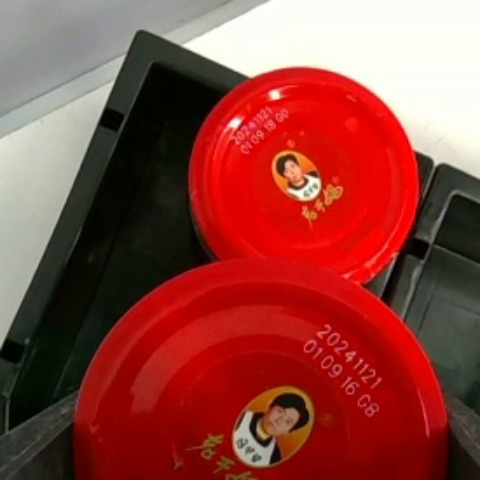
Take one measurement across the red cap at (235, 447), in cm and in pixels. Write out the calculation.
True size ≈ 6.4 cm
Opposite edges: (74, 447), (445, 447)
Size in the image = 445 − 74 = 371 px
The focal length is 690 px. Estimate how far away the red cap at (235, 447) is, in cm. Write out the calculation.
Distance = focal length × true size ÷ size in the image = 690 × 6.4 ÷ 371 = 11.9 cm
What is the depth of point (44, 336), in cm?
24.7
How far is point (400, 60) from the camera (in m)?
0.34
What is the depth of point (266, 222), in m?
0.19
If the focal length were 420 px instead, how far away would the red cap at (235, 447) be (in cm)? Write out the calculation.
Distance = focal length × true size ÷ size in the image = 420 × 6.4 ÷ 371 = 7.2 cm
